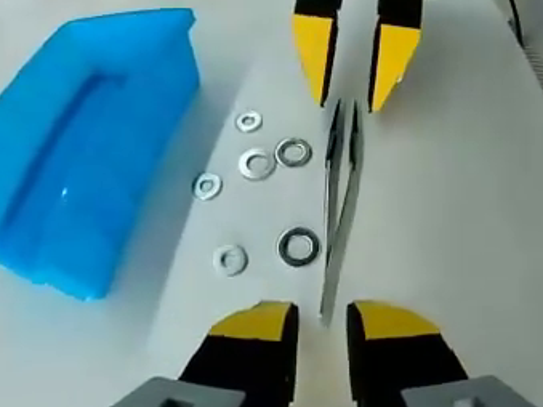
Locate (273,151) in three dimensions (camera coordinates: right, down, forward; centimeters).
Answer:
(0.1, -2.7, 17.8)

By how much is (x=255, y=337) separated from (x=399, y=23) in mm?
146

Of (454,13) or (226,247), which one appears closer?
(226,247)

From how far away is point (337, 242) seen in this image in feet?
0.48

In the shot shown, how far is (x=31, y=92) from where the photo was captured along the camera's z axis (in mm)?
181

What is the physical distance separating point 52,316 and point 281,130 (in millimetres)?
164

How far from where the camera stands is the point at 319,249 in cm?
14.8

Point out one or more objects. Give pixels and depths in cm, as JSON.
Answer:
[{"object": "washers", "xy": [255, 162], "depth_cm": 17.5}]

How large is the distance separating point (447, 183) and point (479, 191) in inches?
0.72

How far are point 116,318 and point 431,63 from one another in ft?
0.81

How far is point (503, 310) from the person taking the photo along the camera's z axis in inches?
4.68

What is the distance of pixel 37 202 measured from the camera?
0.576 ft

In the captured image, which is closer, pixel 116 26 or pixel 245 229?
pixel 245 229

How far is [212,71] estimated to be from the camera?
8.60 inches

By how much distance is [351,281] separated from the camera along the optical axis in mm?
138

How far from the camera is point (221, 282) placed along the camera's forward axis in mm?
145

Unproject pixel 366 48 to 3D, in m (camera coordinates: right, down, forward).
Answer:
(0.066, -0.109, 0.215)

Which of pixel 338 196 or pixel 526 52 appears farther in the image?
pixel 526 52
